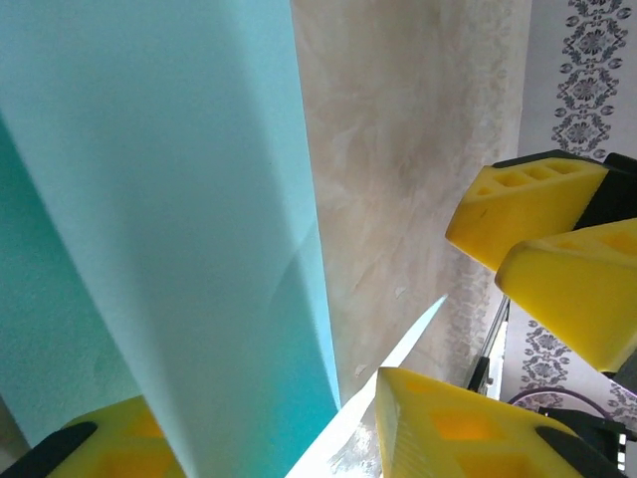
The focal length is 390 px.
How far is the paper at (180, 199) from where the picture was taken?
8.8 cm.
Along the camera's viewing axis, how much farther is the spot at (456, 287) than the spot at (272, 332)?
21.4 cm.
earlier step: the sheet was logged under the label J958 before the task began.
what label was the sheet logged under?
J958
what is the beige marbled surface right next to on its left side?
the teal paper
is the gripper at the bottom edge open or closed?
it looks open
Is the spot at (35, 67) or the spot at (277, 80) the nearer one?
The spot at (35, 67).
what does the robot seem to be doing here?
it seems to be handling or folding a sheet of teal paper.
